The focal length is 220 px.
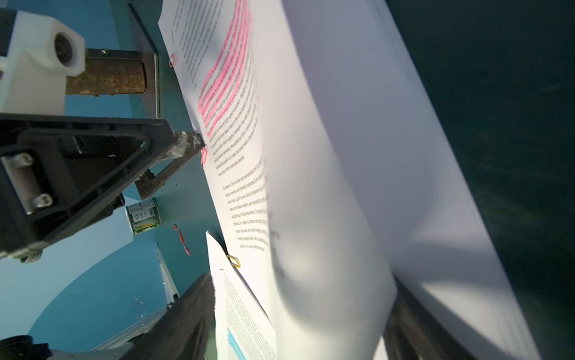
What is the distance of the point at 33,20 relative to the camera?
132 mm

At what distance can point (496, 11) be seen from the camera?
1.97 inches

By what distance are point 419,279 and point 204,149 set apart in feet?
0.669

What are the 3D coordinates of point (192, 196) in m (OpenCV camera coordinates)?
(-0.132, 0.020, 0.308)

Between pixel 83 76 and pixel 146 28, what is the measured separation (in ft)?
0.343

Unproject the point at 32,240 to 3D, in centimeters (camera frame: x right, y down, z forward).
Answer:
(-12.2, 2.7, 10.9)

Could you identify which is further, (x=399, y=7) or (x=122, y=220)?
(x=122, y=220)

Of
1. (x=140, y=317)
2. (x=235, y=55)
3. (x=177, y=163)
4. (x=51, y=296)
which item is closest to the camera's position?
(x=235, y=55)

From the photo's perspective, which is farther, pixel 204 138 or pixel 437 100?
pixel 204 138

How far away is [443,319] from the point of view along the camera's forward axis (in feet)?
0.266

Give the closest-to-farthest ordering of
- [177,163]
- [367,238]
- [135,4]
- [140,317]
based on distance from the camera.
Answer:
[367,238], [177,163], [135,4], [140,317]

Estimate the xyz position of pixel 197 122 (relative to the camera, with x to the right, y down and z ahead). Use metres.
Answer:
(-0.092, -0.056, 0.222)

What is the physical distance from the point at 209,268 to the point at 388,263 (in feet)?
0.945

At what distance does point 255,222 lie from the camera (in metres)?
0.174

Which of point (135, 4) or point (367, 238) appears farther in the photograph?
point (135, 4)

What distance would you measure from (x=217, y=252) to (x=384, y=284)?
215 mm

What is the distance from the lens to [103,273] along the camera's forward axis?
73.1 cm

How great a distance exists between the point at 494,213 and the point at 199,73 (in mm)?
211

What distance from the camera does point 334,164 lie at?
0.100 meters

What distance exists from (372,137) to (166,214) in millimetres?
533

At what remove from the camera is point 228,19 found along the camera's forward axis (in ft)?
0.436

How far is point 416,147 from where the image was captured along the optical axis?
72 mm

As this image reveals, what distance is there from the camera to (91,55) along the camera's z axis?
0.966 feet
